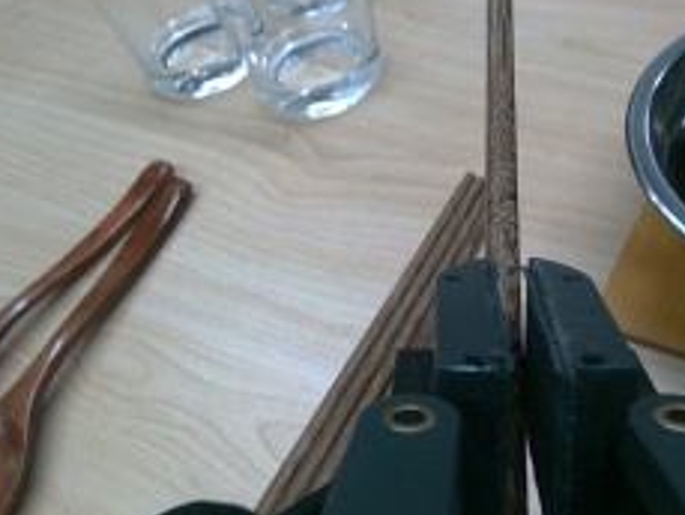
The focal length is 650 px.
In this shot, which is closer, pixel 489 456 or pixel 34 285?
pixel 489 456

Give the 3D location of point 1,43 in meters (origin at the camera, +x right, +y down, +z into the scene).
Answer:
(-0.210, -0.134, 0.451)

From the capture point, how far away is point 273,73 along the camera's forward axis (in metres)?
0.30

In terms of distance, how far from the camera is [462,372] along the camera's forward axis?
74 mm

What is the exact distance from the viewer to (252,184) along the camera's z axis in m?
0.30

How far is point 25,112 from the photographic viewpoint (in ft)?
1.28

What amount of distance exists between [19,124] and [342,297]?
0.24 meters

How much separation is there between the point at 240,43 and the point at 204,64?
0.203 ft

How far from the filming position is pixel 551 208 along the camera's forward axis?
243 millimetres

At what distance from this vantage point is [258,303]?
0.840 feet

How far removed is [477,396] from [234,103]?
0.959ft

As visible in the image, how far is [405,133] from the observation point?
29.2cm

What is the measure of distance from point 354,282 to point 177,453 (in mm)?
84

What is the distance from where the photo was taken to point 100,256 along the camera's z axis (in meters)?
0.29

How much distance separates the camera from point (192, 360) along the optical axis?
0.25m

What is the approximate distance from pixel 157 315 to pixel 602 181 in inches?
7.16

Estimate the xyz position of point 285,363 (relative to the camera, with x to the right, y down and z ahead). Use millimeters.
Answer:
(-19, 38, 235)

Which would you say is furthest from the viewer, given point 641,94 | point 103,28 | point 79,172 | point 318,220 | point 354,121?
point 103,28

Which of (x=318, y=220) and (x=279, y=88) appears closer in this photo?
(x=318, y=220)

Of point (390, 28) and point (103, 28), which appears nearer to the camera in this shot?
point (390, 28)

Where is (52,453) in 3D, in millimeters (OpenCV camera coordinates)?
(-98, 68, 242)

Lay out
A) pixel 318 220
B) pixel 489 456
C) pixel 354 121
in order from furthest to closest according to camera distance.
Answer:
pixel 354 121 > pixel 318 220 > pixel 489 456

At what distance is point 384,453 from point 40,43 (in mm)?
444
